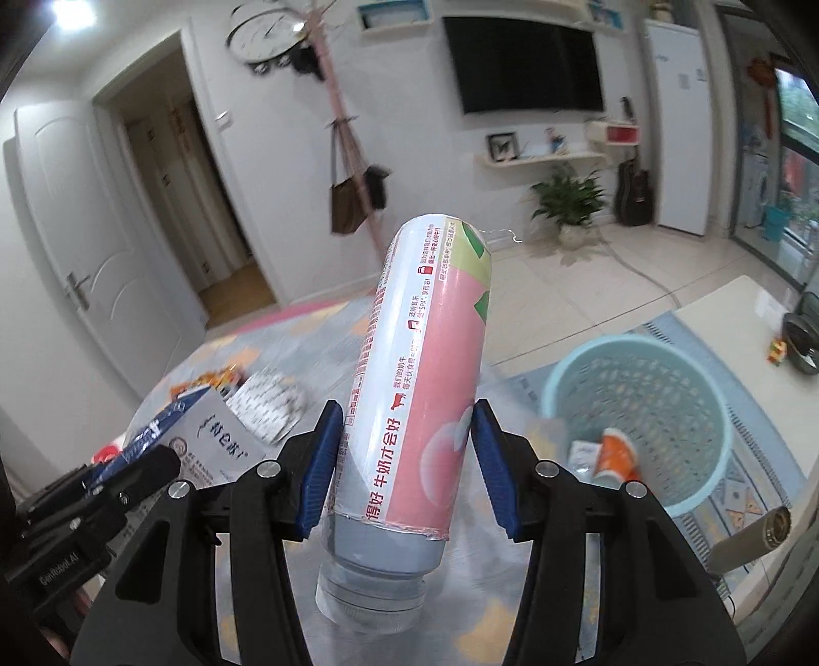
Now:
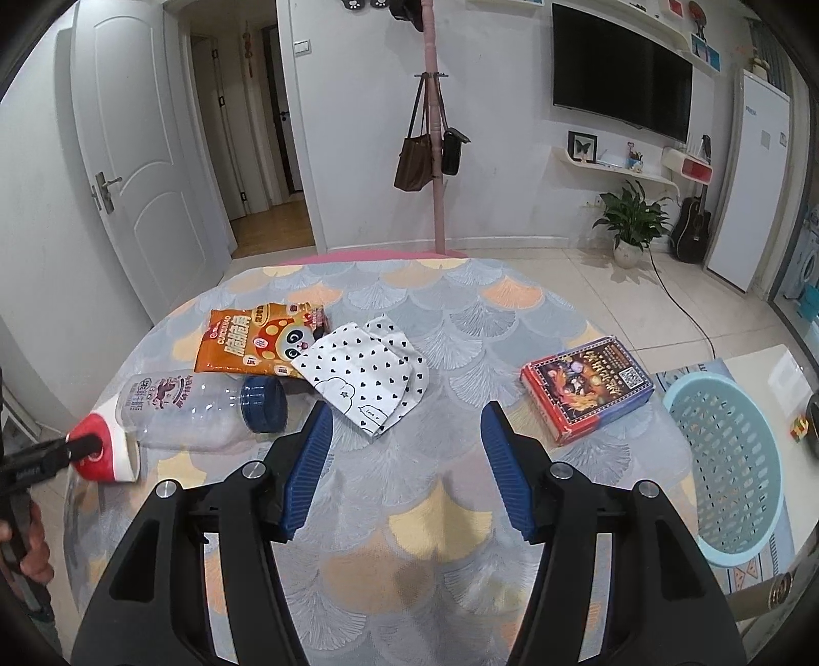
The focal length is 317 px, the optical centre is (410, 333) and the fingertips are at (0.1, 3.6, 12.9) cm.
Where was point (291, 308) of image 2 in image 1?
[219, 372]
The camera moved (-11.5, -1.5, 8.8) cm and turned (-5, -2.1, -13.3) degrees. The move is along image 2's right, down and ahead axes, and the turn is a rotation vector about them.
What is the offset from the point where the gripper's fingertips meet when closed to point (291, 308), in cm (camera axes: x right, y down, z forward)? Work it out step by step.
Same point in image 1: (219, 372)
Lens distortion: too large to triangulate
Depth ≈ 25.6 cm
Right of the camera ≈ -10.2 cm
Down from the camera ≈ -2.2 cm
Offset = (right, down, depth) − fingertips = (-10.2, -2.2, 25.6) − (0.1, 3.6, 12.9) = (-10.3, -5.8, 12.7) cm
Would the fingertips close on that exact spot? no
